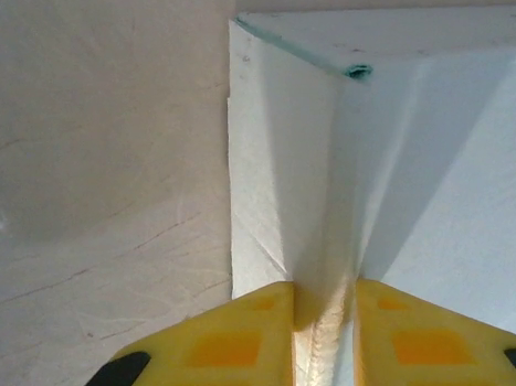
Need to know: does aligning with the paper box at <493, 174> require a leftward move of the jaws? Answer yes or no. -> No.
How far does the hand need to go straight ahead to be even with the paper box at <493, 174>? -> ~24mm.
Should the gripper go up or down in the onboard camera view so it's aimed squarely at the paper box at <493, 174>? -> Up.
